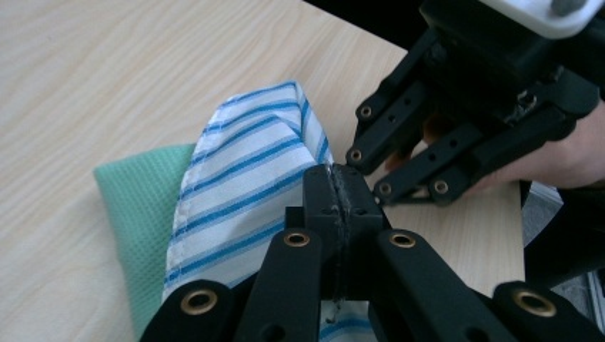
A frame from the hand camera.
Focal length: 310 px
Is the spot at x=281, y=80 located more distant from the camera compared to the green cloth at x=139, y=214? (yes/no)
Yes

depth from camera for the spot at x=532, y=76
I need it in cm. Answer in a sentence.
The spot at x=532, y=76 appears at a camera distance of 9.6 cm.

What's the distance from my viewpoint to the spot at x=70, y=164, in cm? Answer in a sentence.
The spot at x=70, y=164 has a depth from the camera of 18.2 cm.

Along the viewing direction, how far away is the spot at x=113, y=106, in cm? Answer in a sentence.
Seen from the camera, the spot at x=113, y=106 lies at a depth of 21.1 cm.

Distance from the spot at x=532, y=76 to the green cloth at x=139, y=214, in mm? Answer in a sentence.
The distance of the green cloth at x=139, y=214 from the spot at x=532, y=76 is about 174 mm.

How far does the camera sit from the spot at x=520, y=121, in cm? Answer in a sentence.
The camera sees the spot at x=520, y=121 at a depth of 12.2 cm.

